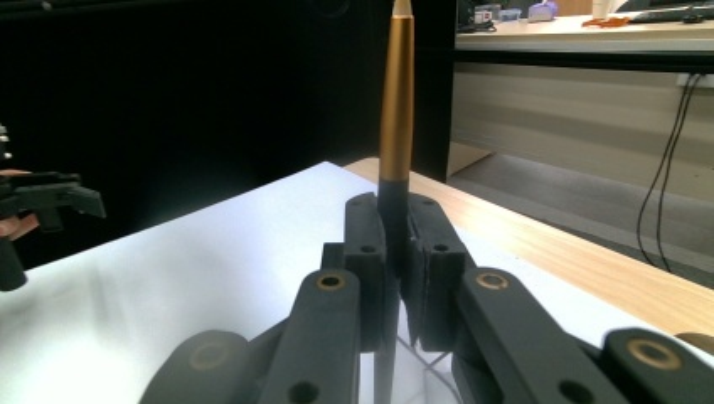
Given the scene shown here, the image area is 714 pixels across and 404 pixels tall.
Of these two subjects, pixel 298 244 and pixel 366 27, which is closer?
pixel 298 244

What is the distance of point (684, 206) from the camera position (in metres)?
1.16

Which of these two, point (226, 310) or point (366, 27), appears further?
point (366, 27)

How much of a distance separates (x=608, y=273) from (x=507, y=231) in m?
0.11

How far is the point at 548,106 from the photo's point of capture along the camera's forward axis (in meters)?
1.38

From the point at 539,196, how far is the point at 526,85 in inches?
20.40

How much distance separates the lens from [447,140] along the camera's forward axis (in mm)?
1406

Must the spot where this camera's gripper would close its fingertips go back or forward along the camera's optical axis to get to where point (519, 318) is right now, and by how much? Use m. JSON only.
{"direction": "back", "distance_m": 0.055}

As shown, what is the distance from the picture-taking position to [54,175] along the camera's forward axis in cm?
36.6

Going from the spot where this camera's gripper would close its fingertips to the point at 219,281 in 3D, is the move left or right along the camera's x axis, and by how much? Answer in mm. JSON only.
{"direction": "left", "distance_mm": 159}

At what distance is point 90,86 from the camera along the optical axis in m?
0.78

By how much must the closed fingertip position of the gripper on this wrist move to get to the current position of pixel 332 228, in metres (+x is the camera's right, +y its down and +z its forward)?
(-0.039, 0.028, 0.354)

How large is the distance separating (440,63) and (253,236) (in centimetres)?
103.6

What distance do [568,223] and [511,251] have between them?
1.24 meters

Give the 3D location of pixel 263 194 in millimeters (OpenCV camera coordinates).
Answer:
(-148, -10, 585)

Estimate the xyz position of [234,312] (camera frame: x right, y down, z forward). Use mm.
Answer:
(-119, 109, 356)

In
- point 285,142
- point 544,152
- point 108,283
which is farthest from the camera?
point 544,152

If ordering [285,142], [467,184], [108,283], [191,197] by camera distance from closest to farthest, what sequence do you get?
[108,283]
[191,197]
[285,142]
[467,184]

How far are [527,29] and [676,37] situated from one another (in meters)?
0.60

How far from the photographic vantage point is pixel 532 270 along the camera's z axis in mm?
351

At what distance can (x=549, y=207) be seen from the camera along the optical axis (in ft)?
5.11

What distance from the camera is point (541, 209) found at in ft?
5.13

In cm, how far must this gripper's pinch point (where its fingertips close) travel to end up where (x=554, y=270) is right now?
33.4

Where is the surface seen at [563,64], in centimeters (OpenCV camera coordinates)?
(53.5, -35.3, 94.1)

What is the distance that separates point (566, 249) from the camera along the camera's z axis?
15.78 inches

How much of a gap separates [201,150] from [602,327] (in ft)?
3.05

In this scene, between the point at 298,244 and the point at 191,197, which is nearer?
the point at 298,244
